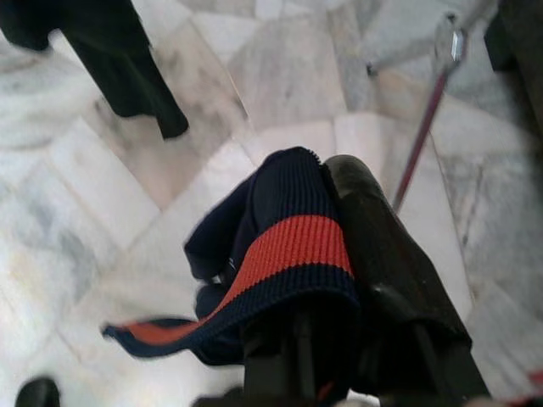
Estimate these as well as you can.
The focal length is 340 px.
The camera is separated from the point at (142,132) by 797 mm.
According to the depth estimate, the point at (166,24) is 903 mm from the camera.
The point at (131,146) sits 785 mm from the camera.
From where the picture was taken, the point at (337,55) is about 895 mm away.
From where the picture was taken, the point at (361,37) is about 917 mm away.
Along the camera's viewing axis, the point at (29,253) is 703 mm out.
